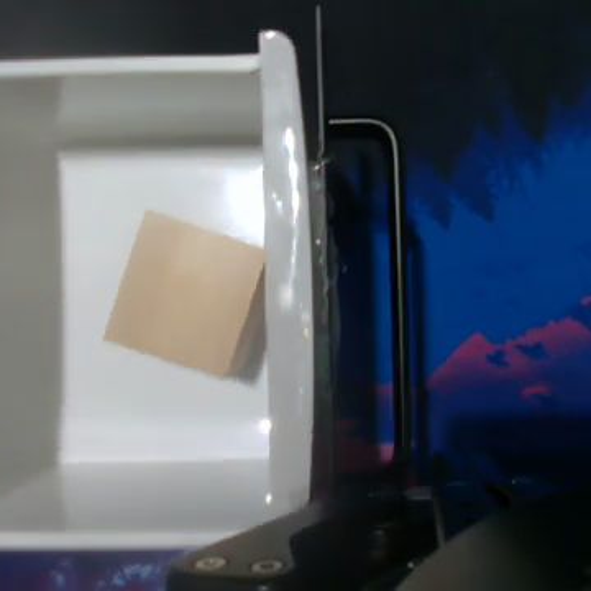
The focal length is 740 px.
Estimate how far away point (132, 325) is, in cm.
27.2
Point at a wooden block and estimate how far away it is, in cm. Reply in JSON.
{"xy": [187, 294], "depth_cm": 27.1}
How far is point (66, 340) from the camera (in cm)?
32.3
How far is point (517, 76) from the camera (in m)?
0.416
